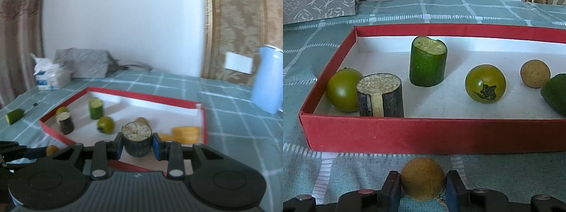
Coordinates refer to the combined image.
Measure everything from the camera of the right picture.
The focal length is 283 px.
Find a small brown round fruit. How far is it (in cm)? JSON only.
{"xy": [422, 178], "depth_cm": 14.4}
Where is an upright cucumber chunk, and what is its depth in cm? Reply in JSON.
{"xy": [428, 62], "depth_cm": 25.1}
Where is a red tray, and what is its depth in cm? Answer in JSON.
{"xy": [486, 131], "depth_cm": 17.9}
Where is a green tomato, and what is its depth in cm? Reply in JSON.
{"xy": [343, 94], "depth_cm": 21.6}
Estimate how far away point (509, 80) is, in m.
0.28
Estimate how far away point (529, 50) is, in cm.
33.7
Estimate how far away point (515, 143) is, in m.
0.19
